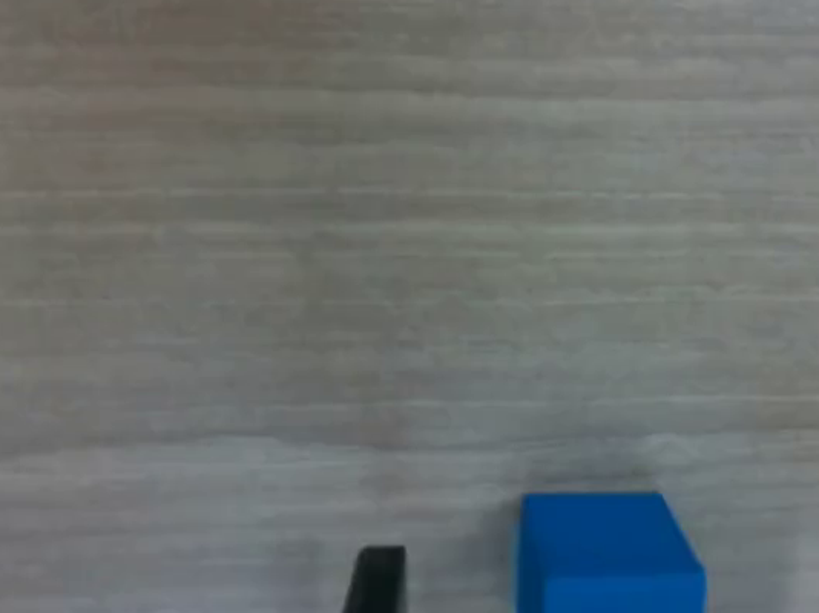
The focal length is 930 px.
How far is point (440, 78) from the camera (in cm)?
14.9
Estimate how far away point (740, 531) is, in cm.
17.5
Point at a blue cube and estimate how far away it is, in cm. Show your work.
Position in the image: (597, 552)
Edges: (519, 553), (692, 553)
Apparent span = 692 − 519 = 173 px
True span ≈ 3.0 cm
Depth = focal length × true span ÷ apparent span = 930 × 3.0 ÷ 173 = 16.1 cm
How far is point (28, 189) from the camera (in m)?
0.148
